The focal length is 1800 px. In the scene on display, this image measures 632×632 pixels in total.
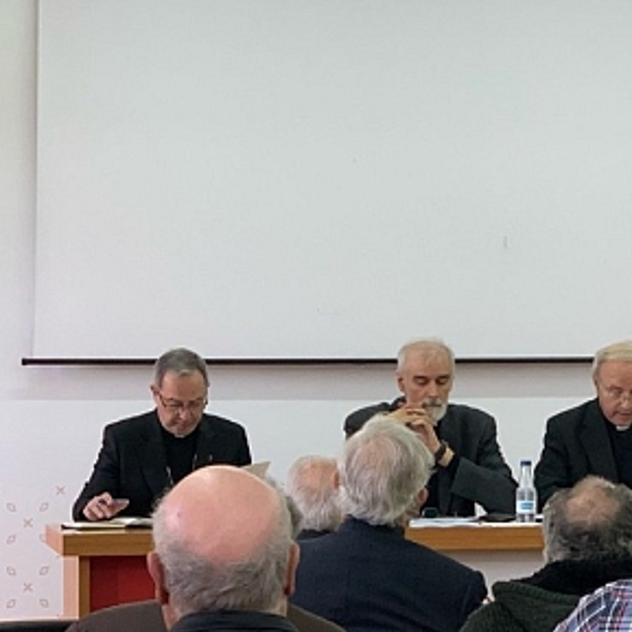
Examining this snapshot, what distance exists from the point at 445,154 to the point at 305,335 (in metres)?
0.99

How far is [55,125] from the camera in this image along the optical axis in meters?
7.48

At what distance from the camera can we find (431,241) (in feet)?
25.1

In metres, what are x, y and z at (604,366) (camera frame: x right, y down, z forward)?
(1.05, 0.18, 6.55)

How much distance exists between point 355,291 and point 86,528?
2.21m

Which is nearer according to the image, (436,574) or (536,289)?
(436,574)

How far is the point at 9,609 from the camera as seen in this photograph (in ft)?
24.4

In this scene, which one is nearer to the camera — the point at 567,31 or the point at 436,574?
the point at 436,574

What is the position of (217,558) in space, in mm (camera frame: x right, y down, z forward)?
(-133, 328, 2465)

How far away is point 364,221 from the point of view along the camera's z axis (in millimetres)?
7616

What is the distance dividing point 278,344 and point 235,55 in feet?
4.05

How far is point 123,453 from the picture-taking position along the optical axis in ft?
22.1

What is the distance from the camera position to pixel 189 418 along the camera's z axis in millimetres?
6591

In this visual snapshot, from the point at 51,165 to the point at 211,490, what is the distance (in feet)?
16.7

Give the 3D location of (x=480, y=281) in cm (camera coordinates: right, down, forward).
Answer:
(70, -15, 765)

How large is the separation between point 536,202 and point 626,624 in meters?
5.16

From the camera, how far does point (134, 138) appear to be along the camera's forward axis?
752cm

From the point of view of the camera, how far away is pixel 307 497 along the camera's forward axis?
171 inches

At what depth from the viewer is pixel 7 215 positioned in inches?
296

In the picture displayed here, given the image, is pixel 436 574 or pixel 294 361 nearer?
pixel 436 574

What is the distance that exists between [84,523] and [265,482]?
3358 millimetres
